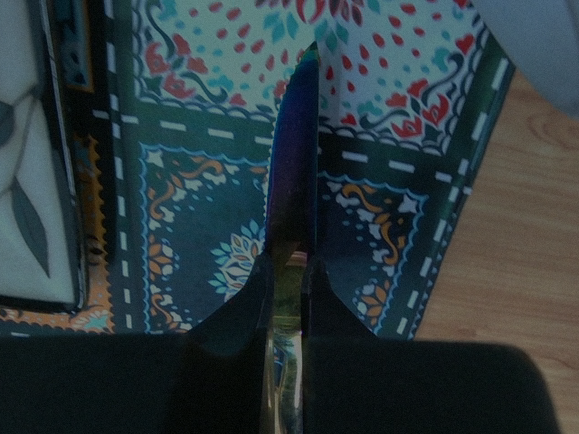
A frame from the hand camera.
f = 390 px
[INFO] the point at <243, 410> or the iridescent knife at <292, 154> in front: point at <243, 410>
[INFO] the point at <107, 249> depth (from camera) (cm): 16.5
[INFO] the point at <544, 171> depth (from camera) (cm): 13.3
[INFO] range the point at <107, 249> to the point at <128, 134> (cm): 5.3
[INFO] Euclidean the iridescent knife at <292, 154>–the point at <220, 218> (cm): 4.4
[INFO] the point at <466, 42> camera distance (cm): 11.1
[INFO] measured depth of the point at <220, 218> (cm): 15.3
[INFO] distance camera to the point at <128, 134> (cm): 13.9
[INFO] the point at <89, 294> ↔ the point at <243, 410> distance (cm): 14.6
